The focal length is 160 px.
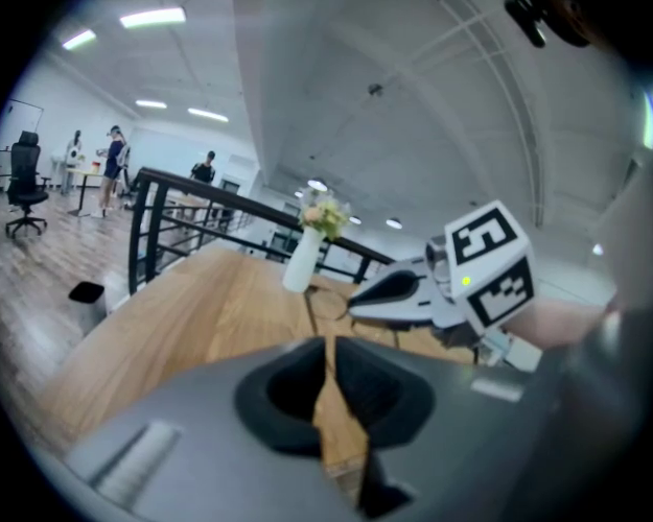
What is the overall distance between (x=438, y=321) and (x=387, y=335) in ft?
1.487

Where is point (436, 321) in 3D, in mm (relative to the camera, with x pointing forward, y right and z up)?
(110, 91, -50)

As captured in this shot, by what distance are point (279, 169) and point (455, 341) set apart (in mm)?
6483

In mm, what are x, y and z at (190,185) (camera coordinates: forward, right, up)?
(626, -711, 392)

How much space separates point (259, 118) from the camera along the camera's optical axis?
1621 mm

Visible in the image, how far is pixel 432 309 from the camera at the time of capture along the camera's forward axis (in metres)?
0.121

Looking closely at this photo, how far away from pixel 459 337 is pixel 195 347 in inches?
13.72

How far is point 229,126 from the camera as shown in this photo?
10.468 ft

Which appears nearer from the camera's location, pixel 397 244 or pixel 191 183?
pixel 191 183

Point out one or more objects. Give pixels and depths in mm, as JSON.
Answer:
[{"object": "vase", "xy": [301, 266], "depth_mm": 551}]

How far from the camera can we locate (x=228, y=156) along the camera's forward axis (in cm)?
374.3

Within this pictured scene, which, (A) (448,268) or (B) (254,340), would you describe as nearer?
(A) (448,268)

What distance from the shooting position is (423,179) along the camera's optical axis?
3.614 meters

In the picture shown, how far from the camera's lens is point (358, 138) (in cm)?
302.9

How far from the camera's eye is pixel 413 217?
5.689m

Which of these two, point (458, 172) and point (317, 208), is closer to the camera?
point (317, 208)

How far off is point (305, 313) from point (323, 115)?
149.85 inches

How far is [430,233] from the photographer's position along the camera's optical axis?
18.042 ft
